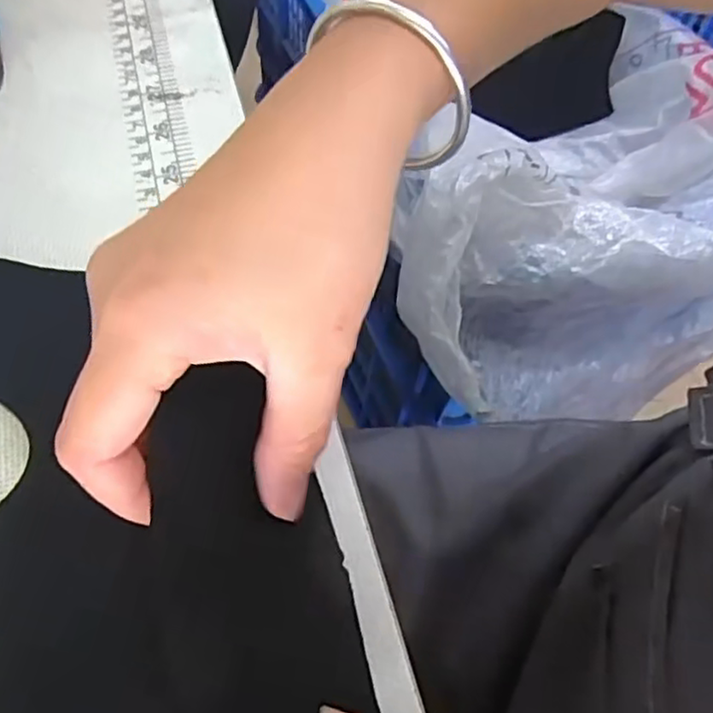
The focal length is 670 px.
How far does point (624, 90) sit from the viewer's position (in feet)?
2.43

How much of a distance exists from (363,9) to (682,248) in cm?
35.1

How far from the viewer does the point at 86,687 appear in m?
0.18

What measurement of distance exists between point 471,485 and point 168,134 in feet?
0.84

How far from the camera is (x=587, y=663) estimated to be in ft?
1.06

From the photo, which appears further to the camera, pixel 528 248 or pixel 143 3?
pixel 528 248

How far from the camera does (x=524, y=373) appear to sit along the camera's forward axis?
568 mm

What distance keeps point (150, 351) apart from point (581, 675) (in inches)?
10.42

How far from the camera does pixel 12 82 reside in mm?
286

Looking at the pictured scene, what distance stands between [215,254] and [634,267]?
0.37 m

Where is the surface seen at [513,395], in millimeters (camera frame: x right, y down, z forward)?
(127, 30, 562)

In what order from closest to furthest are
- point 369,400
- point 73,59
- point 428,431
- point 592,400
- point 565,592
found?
1. point 73,59
2. point 565,592
3. point 428,431
4. point 592,400
5. point 369,400

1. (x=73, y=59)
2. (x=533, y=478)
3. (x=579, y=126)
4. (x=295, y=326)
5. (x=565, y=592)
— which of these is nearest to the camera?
(x=295, y=326)

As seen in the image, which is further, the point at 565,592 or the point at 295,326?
the point at 565,592

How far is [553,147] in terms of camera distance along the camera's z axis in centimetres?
72.1

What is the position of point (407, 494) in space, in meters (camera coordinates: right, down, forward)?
(0.028, 0.076, 0.389)

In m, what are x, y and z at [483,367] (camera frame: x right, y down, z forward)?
(0.100, 0.007, 0.544)

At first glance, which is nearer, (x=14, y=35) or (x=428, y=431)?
(x=14, y=35)

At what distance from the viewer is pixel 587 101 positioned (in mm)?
733

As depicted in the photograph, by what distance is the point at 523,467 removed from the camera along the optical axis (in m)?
0.41

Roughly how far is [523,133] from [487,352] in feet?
1.13

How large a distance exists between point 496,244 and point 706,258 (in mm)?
142

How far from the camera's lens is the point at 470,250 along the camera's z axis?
0.46 m
